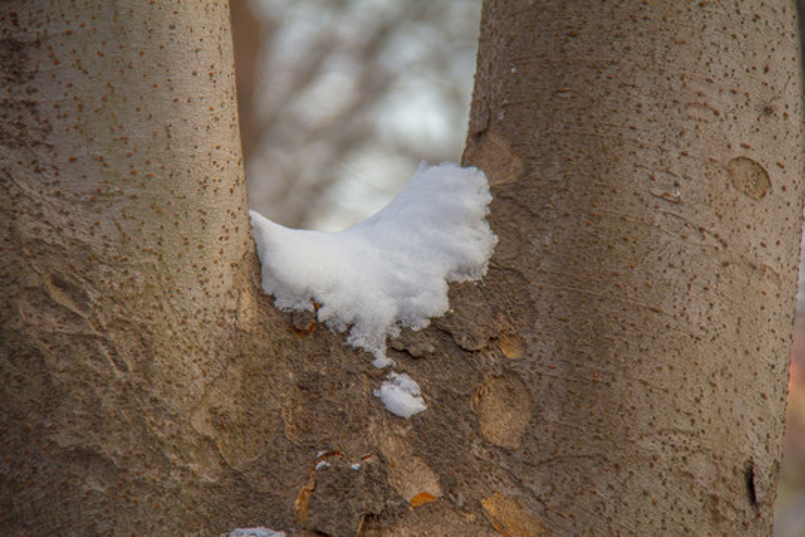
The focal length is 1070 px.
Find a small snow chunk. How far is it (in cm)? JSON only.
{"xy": [383, 258], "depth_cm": 63.0}
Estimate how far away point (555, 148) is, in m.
0.62
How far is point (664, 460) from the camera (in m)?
0.57
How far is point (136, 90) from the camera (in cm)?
54.9
